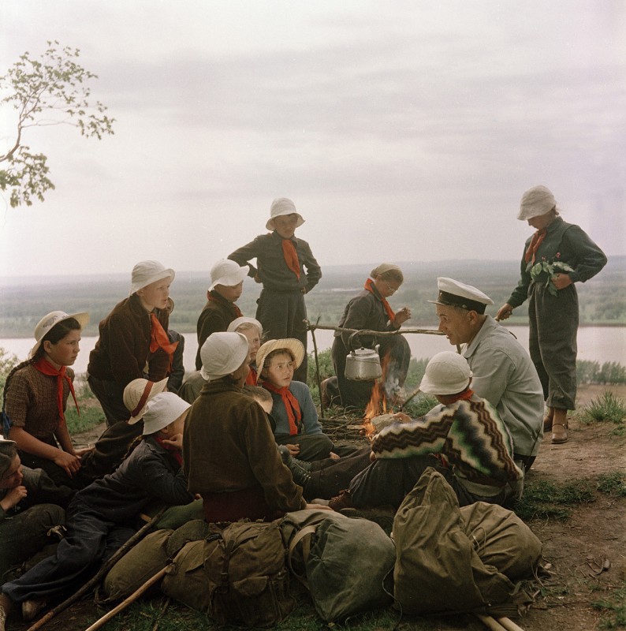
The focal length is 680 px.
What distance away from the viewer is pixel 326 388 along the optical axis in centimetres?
850

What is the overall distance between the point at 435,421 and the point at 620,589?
1331mm

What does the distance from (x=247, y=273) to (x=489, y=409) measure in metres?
3.57

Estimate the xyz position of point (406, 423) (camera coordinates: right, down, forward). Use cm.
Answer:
(58, 67, 424)

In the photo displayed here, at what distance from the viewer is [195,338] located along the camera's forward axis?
67.3 ft

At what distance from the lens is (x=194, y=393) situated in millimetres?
5750

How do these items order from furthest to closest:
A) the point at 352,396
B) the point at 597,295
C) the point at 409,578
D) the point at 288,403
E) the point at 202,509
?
1. the point at 597,295
2. the point at 352,396
3. the point at 288,403
4. the point at 202,509
5. the point at 409,578

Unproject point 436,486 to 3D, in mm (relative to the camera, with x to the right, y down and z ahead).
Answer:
(678, 937, 3738)

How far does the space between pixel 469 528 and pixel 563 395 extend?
9.52 feet

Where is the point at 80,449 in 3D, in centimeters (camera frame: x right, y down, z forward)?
(-187, 108, 549)

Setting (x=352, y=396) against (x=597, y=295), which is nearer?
(x=352, y=396)

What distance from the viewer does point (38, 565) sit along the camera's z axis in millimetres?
4020

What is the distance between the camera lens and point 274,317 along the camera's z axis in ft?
26.7

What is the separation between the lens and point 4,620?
147 inches

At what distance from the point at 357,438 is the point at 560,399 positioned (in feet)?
6.41

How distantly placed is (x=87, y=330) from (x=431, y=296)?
11.9 metres

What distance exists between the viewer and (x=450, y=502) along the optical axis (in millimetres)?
3689

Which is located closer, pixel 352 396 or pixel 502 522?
pixel 502 522

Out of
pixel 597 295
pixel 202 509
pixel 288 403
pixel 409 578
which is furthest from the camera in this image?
pixel 597 295

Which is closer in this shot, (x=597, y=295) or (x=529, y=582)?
(x=529, y=582)

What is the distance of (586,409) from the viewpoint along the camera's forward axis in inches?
275

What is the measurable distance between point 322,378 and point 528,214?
423cm

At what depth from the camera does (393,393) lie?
8.27 metres
